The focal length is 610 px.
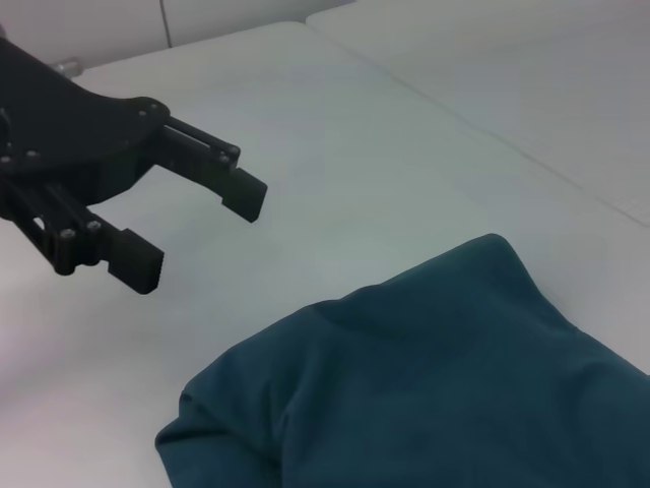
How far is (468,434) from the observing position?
0.324 metres

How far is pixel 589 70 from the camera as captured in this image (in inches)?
25.93

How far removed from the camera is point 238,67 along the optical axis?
0.724 metres

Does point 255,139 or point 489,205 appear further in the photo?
point 255,139

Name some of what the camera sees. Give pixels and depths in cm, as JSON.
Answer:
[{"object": "shirt", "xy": [437, 386], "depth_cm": 34.7}]

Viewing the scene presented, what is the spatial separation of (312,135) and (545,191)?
22.2 centimetres

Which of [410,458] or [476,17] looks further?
[476,17]

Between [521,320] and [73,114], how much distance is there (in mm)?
278

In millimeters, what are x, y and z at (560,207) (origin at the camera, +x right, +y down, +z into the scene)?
(177, -30, 478)

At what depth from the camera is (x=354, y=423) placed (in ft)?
1.074

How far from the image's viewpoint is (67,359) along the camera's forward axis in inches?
15.35

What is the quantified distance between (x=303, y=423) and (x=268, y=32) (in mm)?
615

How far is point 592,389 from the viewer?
0.346 metres

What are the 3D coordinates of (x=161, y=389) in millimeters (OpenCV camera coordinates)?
(-100, 85, 366)

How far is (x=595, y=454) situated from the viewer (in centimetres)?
31.5

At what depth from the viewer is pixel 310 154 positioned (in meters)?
0.565

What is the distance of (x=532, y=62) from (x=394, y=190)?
0.287m

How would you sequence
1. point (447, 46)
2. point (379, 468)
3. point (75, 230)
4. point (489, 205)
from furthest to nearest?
point (447, 46)
point (489, 205)
point (379, 468)
point (75, 230)
